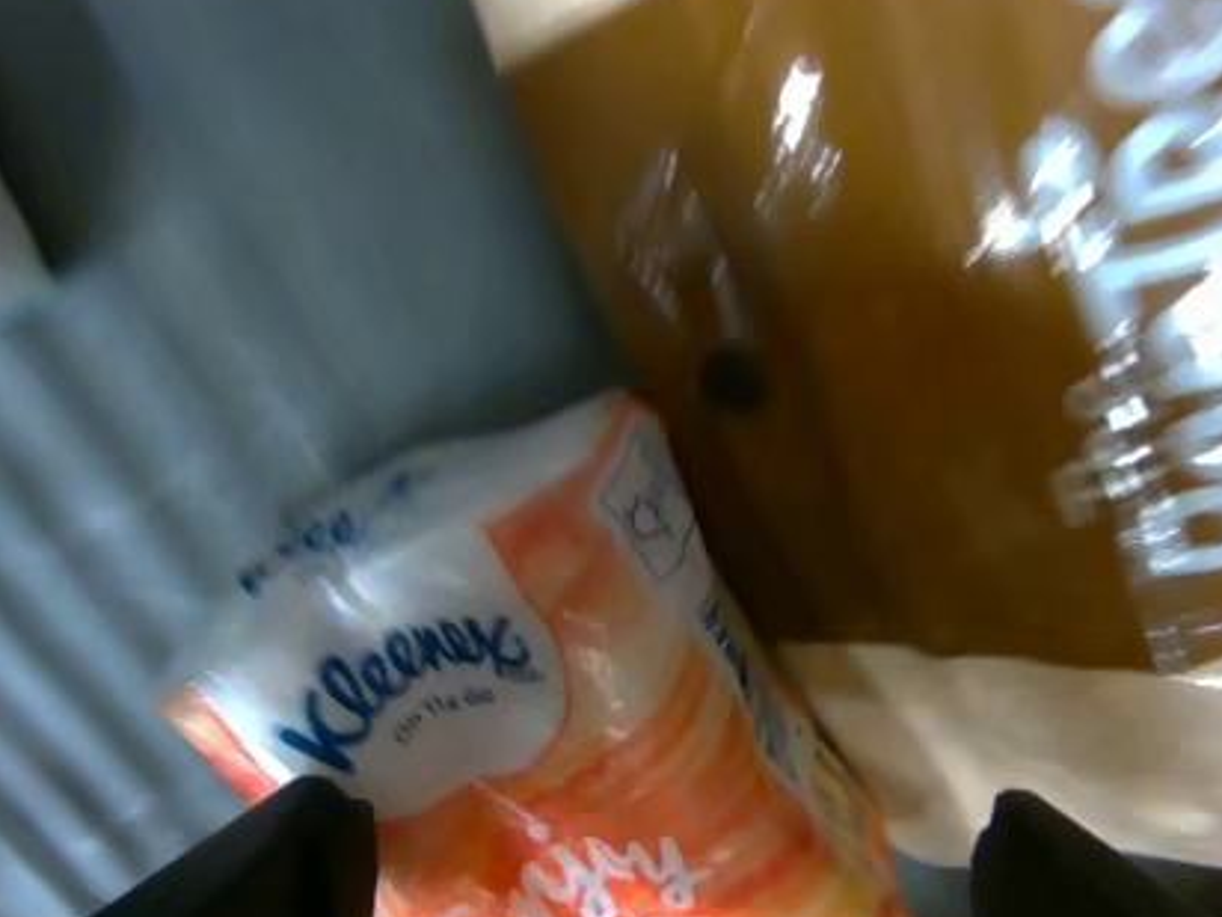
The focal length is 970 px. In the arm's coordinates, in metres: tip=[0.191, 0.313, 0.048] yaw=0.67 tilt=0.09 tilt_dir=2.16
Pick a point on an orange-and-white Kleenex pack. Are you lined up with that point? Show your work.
Orange-and-white Kleenex pack: pixel (476, 654)
Spot straight below the gripper: (653, 836)
Error right in the picture ≈ -0.016 m
Error up in the picture ≈ 0.022 m
Picture right, in the arm's axes = (cos(yaw), sin(yaw)) = (cos(0.67), sin(0.67)) = (0.784, 0.621)
Picture up, in the arm's axes = (-sin(yaw), cos(yaw)) = (-0.621, 0.784)
Move = error right × picture right + error up × picture up = -0.016 × (0.784, 0.621) + 0.022 × (-0.621, 0.784) = (-0.026, 0.007) m
Goal = tip + move = (0.191, 0.313) + (-0.026, 0.007) = (0.165, 0.320) m
Distance to move = √((-0.026)² + 0.007²) = 0.027 m
Lined up (within 0.02 m)? 0.027 ≥ 0.02, so no
